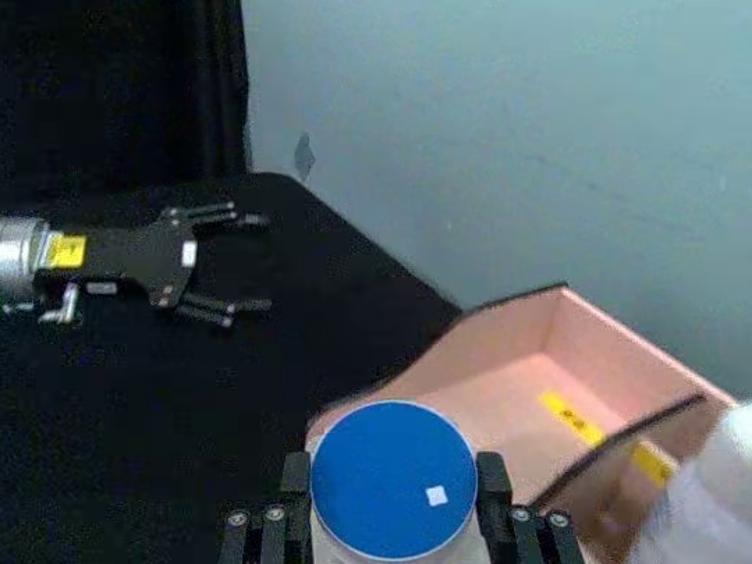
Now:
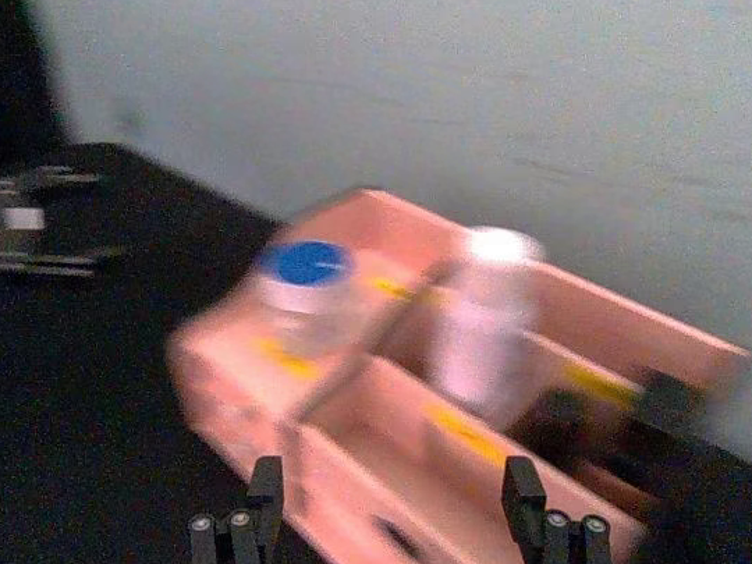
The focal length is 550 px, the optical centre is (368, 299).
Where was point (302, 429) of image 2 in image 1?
out of view
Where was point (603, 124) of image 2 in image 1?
out of view
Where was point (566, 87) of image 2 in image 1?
out of view
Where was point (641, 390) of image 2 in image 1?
out of view
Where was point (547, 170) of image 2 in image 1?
out of view
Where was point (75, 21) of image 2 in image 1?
[277, 59]
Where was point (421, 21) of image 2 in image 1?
[662, 104]
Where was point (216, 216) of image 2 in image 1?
[370, 270]
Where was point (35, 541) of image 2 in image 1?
out of view
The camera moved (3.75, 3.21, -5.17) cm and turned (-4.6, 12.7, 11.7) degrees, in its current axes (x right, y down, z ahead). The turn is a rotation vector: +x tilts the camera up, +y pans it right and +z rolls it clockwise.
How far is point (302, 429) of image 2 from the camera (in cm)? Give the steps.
Match in image 1: out of view, so can't triangulate
Depth ≈ 29.7 cm
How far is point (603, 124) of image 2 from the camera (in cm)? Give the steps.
Match in image 1: out of view, so can't triangulate
Depth ≈ 36.8 cm
